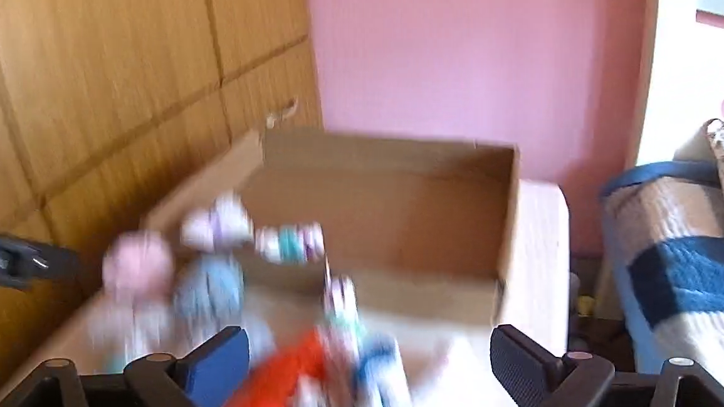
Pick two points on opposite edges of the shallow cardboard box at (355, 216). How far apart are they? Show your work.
True size ~ 31.4 cm
Opposite edges: (174, 191), (509, 238)
Apparent size = sqrt((509 - 174)**2 + (238 - 191)**2) = 338 px
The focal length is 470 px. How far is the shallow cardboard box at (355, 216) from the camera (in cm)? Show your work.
Distance from the camera = focal length * true size / apparent size = 470 * 31.4 / 338 = 43.7 cm
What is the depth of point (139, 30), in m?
0.46
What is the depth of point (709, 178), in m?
0.68
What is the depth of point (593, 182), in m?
0.88
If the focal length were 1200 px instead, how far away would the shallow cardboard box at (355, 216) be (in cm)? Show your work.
Distance from the camera = focal length * true size / apparent size = 1200 * 31.4 / 338 = 111.5 cm
